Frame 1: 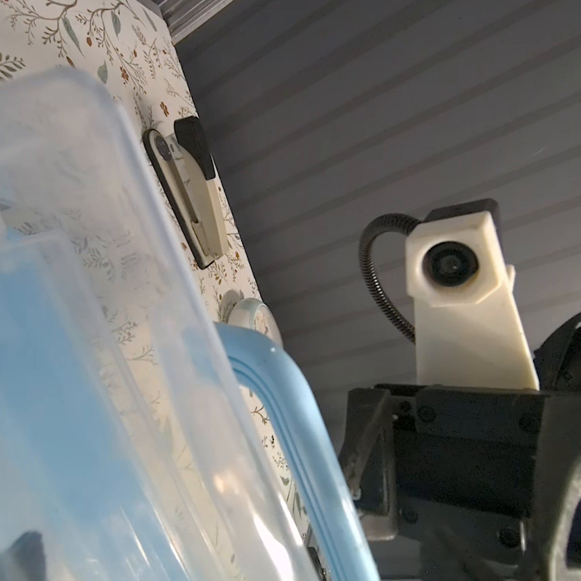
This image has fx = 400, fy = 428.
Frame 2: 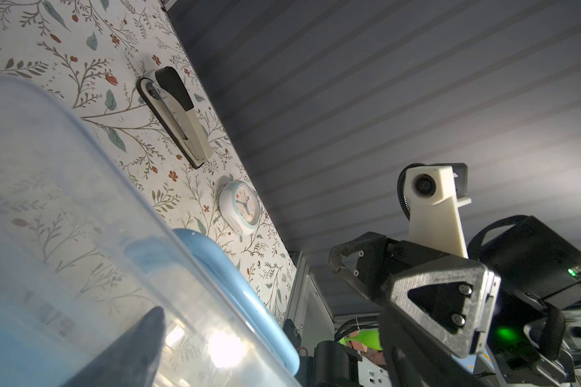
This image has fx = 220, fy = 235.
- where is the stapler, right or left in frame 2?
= left
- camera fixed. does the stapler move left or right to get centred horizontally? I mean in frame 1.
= right
